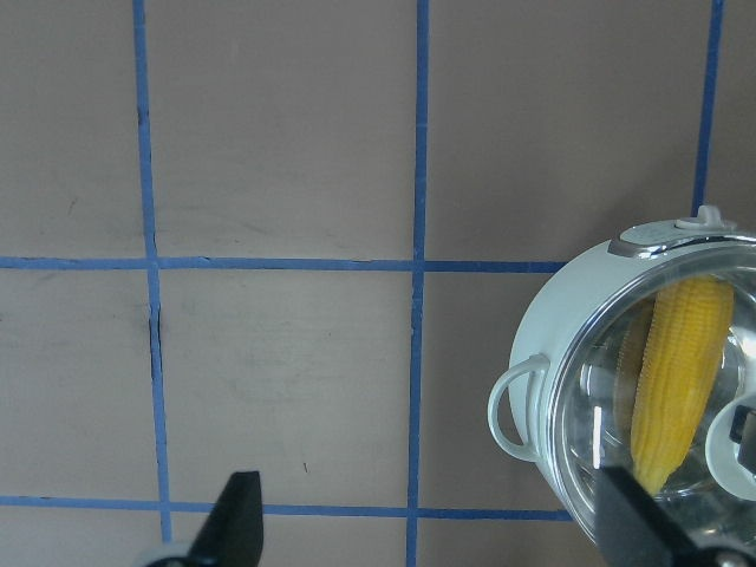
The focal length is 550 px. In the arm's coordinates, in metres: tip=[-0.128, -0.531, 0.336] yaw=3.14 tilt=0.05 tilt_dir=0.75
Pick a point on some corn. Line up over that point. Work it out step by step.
Corn: pixel (691, 307)
Spot straight below the gripper: (409, 297)
Offset right in the picture ~ 0.201 m
Offset up in the picture ~ 0.006 m
Picture right, in the arm's axes = (cos(yaw), sin(yaw)) = (cos(3.14), sin(3.14)) = (-1.000, 0.002)
Picture up, in the arm's axes = (-sin(yaw), cos(yaw)) = (-0.002, -1.000)
Move = offset right * picture right + offset up * picture up = 0.201 * (-1.000, 0.002) + 0.006 * (-0.002, -1.000) = (-0.201, -0.006) m
Target = tip + move = (-0.128, -0.531) + (-0.201, -0.006) = (-0.329, -0.537) m
Length of the move = sqrt((-0.201)**2 + (-0.006)**2) = 0.201 m
Lined up to begin with (within 0.02 m)? 0.201 >= 0.02, so no
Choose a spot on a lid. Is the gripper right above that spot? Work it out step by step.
Lid: pixel (655, 392)
Spot straight below the gripper: (409, 297)
Offset right in the picture ~ 0.184 m
Offset up in the picture ~ -0.061 m
Picture right, in the arm's axes = (cos(yaw), sin(yaw)) = (cos(3.14), sin(3.14)) = (-1.000, 0.002)
Picture up, in the arm's axes = (-sin(yaw), cos(yaw)) = (-0.002, -1.000)
Move = offset right * picture right + offset up * picture up = 0.184 * (-1.000, 0.002) + (-0.061) * (-0.002, -1.000) = (-0.184, 0.061) m
Target = tip + move = (-0.128, -0.531) + (-0.184, 0.061) = (-0.312, -0.470) m
Length of the move = sqrt((-0.184)**2 + 0.061**2) = 0.194 m
Lined up (within 0.02 m)? 0.194 >= 0.02, so no
